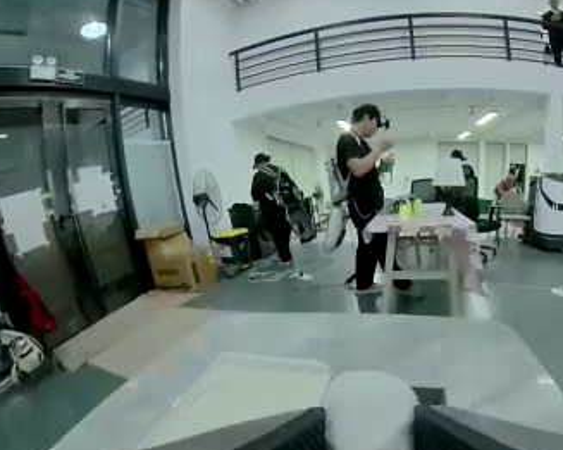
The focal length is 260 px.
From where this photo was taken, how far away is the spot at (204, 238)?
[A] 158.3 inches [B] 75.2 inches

[A]

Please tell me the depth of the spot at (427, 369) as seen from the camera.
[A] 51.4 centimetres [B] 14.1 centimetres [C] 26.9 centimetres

[C]

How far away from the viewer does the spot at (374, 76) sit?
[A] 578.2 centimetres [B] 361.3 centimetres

[B]

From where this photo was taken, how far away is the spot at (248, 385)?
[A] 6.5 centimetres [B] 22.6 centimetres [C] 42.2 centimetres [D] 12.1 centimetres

[B]

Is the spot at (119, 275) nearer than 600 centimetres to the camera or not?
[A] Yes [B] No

[A]

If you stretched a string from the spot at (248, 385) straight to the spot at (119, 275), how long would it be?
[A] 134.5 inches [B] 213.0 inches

[A]

